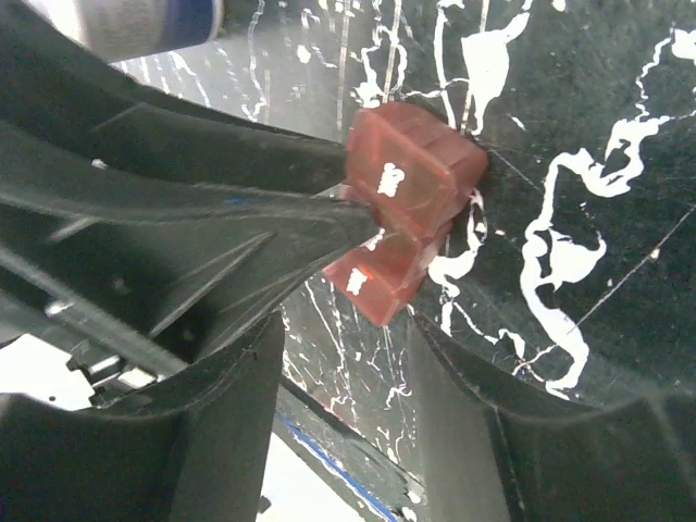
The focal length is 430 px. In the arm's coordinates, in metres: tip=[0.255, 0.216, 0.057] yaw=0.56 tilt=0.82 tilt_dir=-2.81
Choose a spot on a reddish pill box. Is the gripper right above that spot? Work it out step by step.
Reddish pill box: at (411, 165)
Where the gripper would land: (389, 290)
Gap right in the picture ≈ 0.004 m
Gap up in the picture ≈ 0.053 m
Picture right, in the arm's axes = (cos(yaw), sin(yaw)) = (cos(0.56), sin(0.56)) = (0.847, 0.531)
Picture up, in the arm's axes = (-sin(yaw), cos(yaw)) = (-0.531, 0.847)
Move = gap right × picture right + gap up × picture up = 0.004 × (0.847, 0.531) + 0.053 × (-0.531, 0.847) = (-0.025, 0.047) m
New position = tip + move = (0.255, 0.216) + (-0.025, 0.047) = (0.230, 0.263) m
Length of the move = √((-0.025)² + 0.047²) = 0.053 m
Lined up (within 0.02 m)? 0.053 ≥ 0.02, so no
